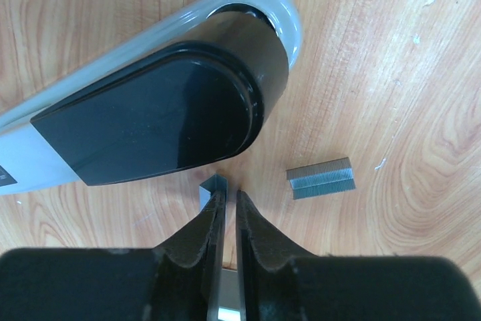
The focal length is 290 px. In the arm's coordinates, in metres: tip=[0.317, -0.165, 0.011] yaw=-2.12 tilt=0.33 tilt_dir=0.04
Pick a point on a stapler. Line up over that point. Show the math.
Stapler: at (157, 110)
Spot straight below the gripper: (231, 193)
Error right in the image ≈ -0.006 m
Error up in the image ≈ 0.075 m
Image right, in the arm's axes = (cos(yaw), sin(yaw)) = (cos(-2.12), sin(-2.12)) = (-0.522, -0.853)
Image up, in the arm's axes = (-sin(yaw), cos(yaw)) = (0.853, -0.522)
Move = error right × image right + error up × image up = -0.006 × (-0.522, -0.853) + 0.075 × (0.853, -0.522) = (0.067, -0.034) m
New position = tip + move = (0.317, -0.165) + (0.067, -0.034) = (0.384, -0.199) m
Distance to move = √(0.067² + (-0.034)²) = 0.075 m
Lined up before the move (within 0.02 m)? 0.075 ≥ 0.02, so no
